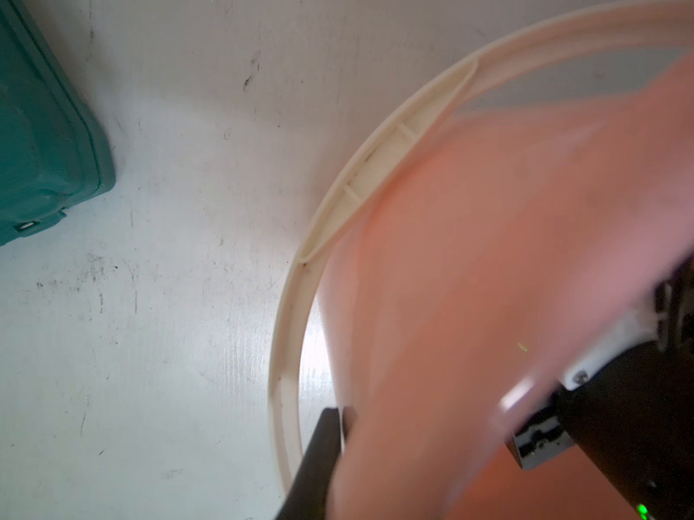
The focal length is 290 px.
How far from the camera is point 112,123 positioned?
7.74 inches

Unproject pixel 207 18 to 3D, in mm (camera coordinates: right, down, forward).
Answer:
(-92, -150, 195)

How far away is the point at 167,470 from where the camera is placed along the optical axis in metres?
0.256

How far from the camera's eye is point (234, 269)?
9.11 inches

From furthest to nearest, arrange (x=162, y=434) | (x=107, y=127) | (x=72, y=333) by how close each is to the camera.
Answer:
(x=162, y=434) → (x=72, y=333) → (x=107, y=127)

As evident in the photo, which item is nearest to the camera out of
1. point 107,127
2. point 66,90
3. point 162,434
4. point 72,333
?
point 66,90

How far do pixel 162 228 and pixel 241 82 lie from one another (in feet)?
0.371

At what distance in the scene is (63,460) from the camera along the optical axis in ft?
0.781

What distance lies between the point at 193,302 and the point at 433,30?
0.272 meters

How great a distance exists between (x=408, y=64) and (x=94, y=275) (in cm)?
27.5

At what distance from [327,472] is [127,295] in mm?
220

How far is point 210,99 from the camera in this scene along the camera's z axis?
0.204 meters

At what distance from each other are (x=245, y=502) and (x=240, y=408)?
0.312 ft

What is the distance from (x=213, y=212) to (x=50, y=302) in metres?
0.126

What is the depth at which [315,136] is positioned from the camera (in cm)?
22.2

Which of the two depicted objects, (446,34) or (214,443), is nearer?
(446,34)

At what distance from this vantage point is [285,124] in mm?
217

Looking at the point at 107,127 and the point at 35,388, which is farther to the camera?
the point at 35,388

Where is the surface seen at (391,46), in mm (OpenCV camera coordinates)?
(34, -153, 219)

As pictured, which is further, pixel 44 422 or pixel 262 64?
pixel 44 422

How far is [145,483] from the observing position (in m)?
0.255

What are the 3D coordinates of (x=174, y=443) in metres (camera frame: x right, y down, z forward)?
(-0.146, 0.146, 0.252)

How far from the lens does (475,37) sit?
0.229 m
